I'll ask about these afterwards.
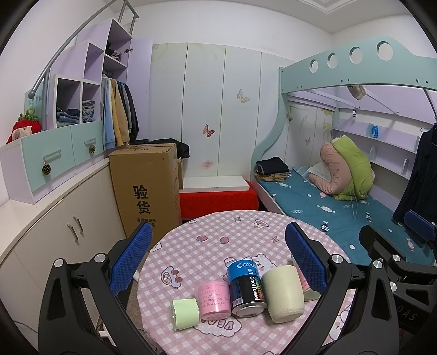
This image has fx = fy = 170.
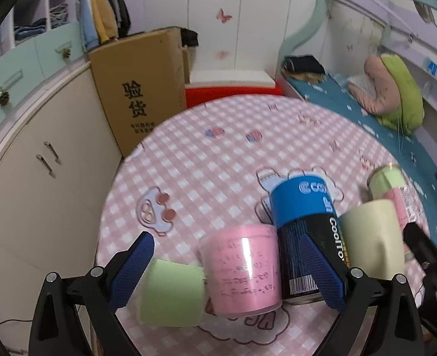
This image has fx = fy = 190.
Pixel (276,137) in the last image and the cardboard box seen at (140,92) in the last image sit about 80.5 cm from each other.
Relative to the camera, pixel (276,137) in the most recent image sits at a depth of 29.6 cm.
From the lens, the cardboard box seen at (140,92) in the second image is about 80.9 cm away.
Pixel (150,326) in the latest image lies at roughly 12.4 cm from the camera.
